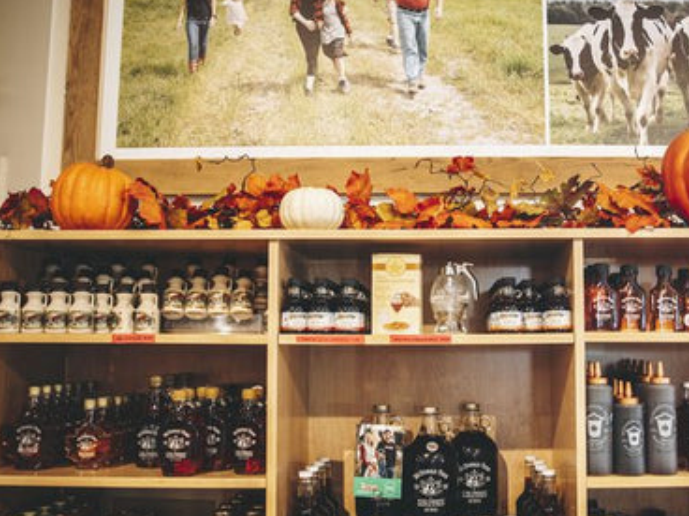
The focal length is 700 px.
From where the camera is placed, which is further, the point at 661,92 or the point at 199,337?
the point at 661,92

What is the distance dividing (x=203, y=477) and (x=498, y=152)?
155 cm

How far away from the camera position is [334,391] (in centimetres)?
254

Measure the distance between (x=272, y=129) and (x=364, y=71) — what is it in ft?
1.39

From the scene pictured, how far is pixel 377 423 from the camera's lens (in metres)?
2.26

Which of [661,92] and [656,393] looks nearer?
[656,393]

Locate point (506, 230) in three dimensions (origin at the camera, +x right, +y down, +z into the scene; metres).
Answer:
(0.49, -0.08, 2.10)

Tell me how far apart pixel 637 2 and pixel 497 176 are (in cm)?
91

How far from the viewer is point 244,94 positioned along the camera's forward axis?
111 inches

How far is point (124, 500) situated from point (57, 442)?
0.39m

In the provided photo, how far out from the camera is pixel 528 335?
6.81ft

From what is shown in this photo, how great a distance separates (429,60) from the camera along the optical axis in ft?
9.01

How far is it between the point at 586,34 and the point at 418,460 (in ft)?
5.71

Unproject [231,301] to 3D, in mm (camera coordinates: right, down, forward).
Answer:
(-360, 143, 2329)

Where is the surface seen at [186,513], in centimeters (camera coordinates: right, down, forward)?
(-56, 92, 259)

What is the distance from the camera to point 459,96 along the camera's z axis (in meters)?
2.71

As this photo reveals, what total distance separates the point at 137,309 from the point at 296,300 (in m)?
0.52

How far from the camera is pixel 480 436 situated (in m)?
2.30

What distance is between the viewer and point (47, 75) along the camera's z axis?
9.73 feet

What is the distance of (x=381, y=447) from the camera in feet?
7.26
